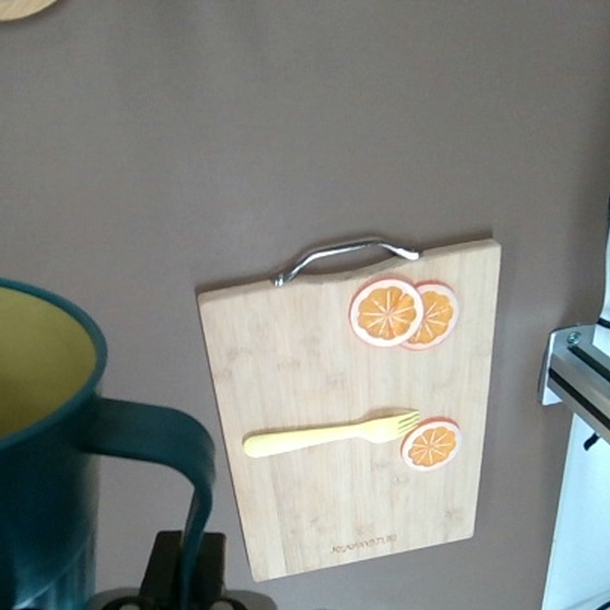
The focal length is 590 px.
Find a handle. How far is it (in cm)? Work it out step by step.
Location: (273, 443)
Opposite edges: (244, 448), (357, 426)
Apparent size = √((357 - 244)² + (448 - 426)²) = 115 px
Physical size ≈ 10.1 cm
Depth = focal length · physical size / apparent size = 590 · 10.1 / 115 = 51.8 cm
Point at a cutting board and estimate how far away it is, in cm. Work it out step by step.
Location: (336, 503)
Opposite edges: (224, 437), (488, 387)
Apparent size = √((488 - 224)² + (437 - 387)²) = 269 px
Physical size ≈ 23.8 cm
Depth = focal length · physical size / apparent size = 590 · 23.8 / 269 = 52.2 cm
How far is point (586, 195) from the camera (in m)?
0.45
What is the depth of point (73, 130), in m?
0.39
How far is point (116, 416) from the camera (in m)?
0.12
